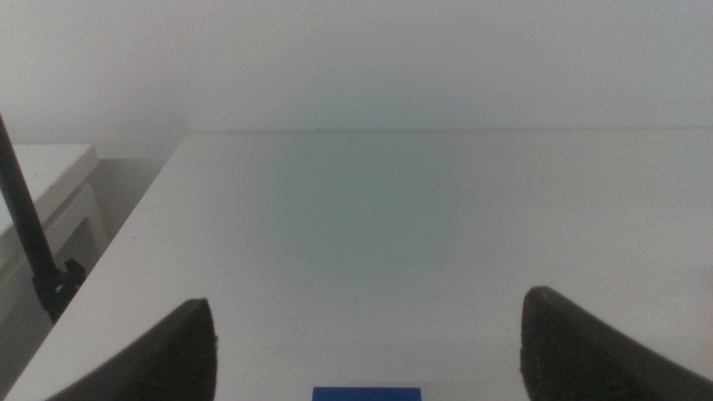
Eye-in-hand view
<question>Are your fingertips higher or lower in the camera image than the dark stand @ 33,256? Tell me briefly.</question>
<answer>The fingertips are lower in the camera image.</answer>
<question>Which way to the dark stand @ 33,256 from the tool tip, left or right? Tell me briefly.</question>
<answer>Measured against the claw, the dark stand @ 33,256 lies left.</answer>
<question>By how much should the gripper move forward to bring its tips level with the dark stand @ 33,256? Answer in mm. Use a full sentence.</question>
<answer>Only counting the approach direction, the dark stand @ 33,256 is forward of the fingertip plane by 307 mm.</answer>
